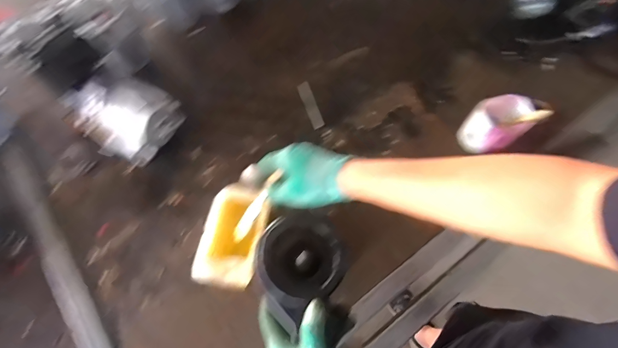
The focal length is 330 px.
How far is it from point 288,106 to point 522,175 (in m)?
0.506

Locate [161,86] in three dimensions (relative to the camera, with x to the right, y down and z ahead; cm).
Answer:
(-34.5, -20.4, 77.0)

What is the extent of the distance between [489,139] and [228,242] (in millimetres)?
517

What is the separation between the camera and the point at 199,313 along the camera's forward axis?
1.833ft

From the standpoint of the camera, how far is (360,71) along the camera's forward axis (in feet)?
2.468

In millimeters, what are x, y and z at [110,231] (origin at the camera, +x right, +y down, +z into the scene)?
(-366, 105, 610)

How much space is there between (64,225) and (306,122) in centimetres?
49.7

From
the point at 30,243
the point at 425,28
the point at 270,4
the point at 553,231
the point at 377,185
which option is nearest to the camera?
the point at 553,231

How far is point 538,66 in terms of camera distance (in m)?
0.789

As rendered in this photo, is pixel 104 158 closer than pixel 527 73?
Yes

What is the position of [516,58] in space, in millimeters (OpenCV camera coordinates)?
(510, -285, 814)

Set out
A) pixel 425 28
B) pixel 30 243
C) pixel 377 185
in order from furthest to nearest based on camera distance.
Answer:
pixel 425 28
pixel 30 243
pixel 377 185

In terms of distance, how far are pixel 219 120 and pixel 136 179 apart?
0.686 feet

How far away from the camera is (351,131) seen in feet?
2.376

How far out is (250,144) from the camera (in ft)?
2.253

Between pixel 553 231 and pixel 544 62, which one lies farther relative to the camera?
pixel 544 62

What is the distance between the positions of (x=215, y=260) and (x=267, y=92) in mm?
398

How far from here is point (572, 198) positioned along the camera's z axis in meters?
0.302

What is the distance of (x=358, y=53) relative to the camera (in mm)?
742

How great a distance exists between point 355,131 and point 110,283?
0.551 m

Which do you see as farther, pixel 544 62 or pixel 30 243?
pixel 544 62

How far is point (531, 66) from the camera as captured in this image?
79.6cm

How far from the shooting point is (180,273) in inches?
23.14
